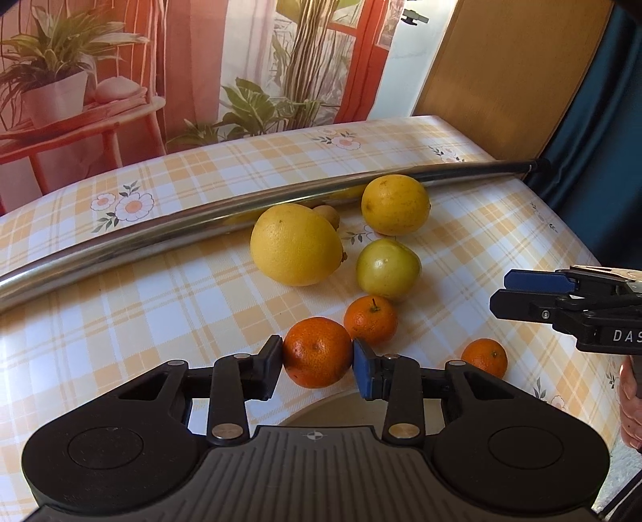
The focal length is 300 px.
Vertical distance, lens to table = 18 centimetres
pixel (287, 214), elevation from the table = 5 centimetres
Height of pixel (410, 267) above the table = 4 centimetres
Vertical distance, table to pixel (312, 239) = 5 centimetres
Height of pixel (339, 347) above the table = 5 centimetres
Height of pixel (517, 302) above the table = 7 centimetres
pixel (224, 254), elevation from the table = 0 centimetres
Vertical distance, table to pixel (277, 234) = 5 centimetres
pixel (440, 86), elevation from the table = 7 centimetres
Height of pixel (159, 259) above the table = 0 centimetres
